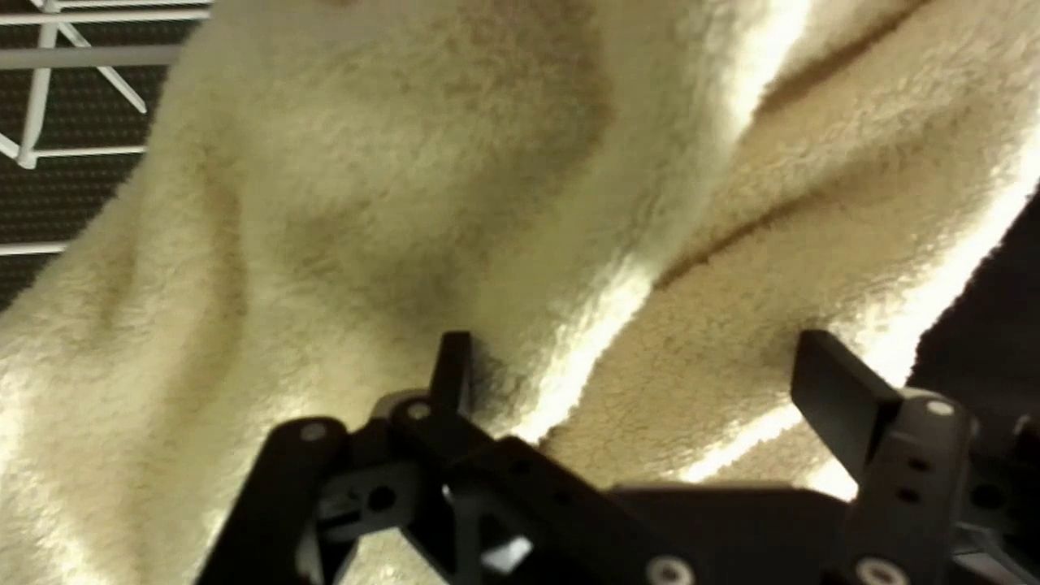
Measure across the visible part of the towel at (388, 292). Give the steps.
True size ≈ 24.8 cm
Endpoints: (22, 292), (960, 292)
Size in pixels = 960 - 22 = 938 px
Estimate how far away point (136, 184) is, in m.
0.159
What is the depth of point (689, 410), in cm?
15.8
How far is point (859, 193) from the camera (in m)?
0.147
